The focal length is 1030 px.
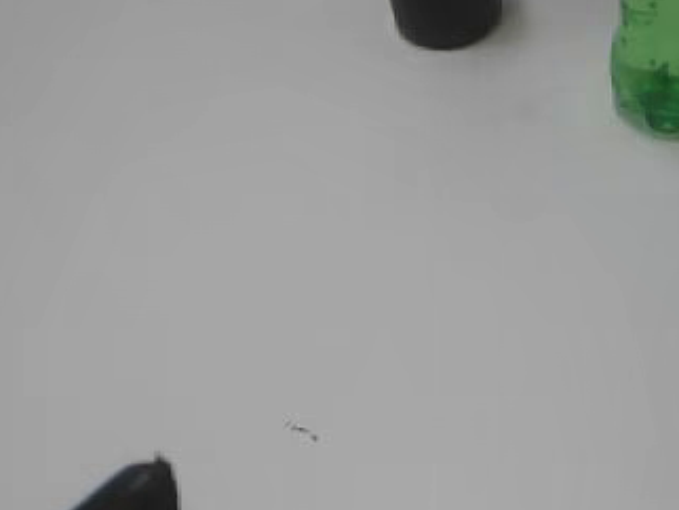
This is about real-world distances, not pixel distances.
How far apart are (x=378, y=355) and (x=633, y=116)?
16.5 cm

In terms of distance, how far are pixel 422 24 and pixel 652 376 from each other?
0.222 metres

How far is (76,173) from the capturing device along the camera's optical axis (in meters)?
0.493

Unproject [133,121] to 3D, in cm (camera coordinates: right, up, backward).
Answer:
(-9.9, 6.5, -51.3)

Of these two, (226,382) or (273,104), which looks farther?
(273,104)

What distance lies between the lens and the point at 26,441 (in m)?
0.396

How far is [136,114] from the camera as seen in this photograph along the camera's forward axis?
51.6 cm

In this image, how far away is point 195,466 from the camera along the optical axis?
0.379 metres

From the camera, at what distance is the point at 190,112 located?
512 millimetres

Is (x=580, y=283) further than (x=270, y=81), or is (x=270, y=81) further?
(x=270, y=81)

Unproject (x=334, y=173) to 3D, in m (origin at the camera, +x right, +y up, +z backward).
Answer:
(-0.002, 0.037, -0.472)

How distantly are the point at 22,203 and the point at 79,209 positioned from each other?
0.028 m

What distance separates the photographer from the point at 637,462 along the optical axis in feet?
1.167

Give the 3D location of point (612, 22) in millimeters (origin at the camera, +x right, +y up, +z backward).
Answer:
(139, 119, -520)

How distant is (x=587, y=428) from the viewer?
36.7 centimetres

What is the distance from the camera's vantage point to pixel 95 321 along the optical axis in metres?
0.431

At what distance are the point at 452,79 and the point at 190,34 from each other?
14.4 cm

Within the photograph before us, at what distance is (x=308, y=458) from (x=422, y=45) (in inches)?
9.41

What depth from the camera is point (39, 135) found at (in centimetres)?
51.4

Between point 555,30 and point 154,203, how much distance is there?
0.715 ft
